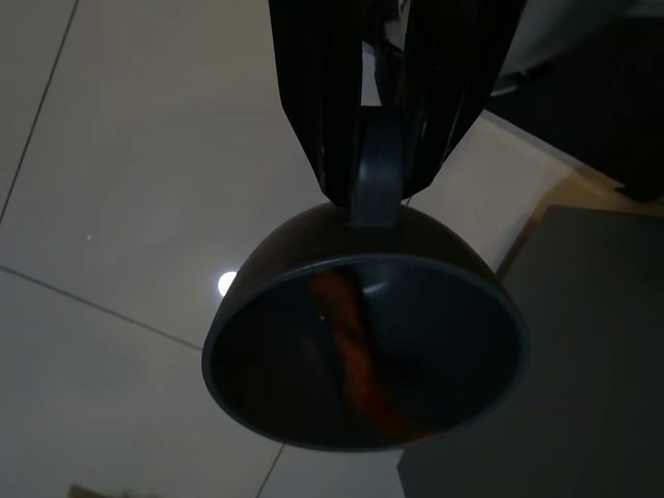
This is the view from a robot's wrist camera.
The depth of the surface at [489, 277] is 9 cm.
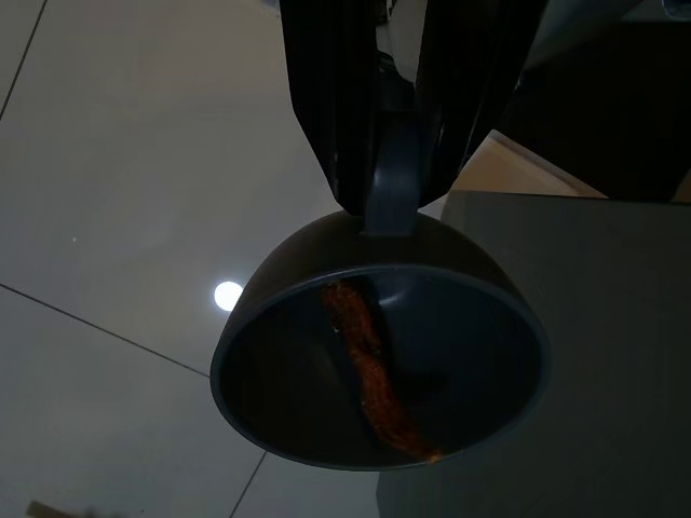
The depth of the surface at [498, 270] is 10 cm.
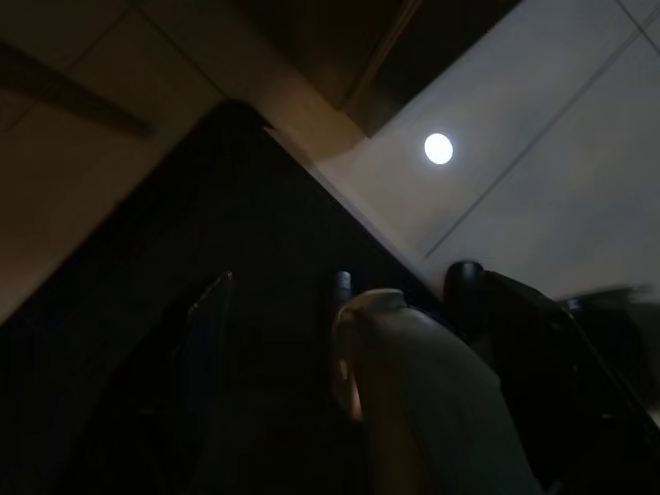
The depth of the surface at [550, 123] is 61 cm.
